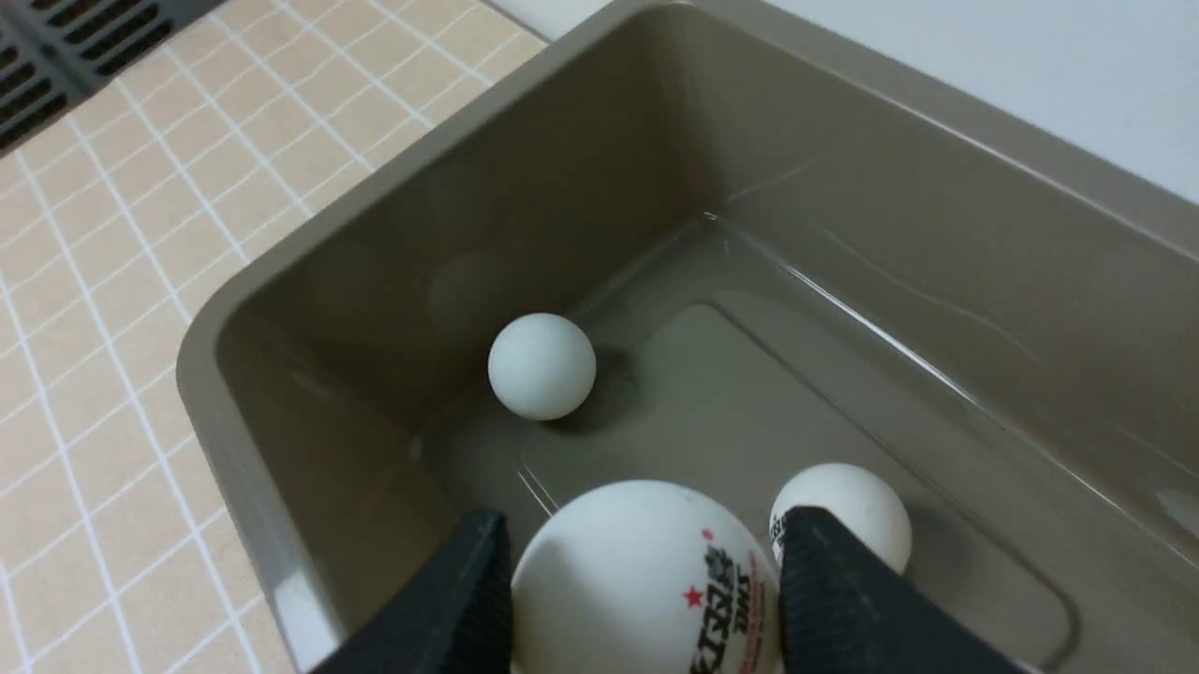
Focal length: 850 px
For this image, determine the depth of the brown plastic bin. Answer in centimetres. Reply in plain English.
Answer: I'd estimate 33.6 centimetres.
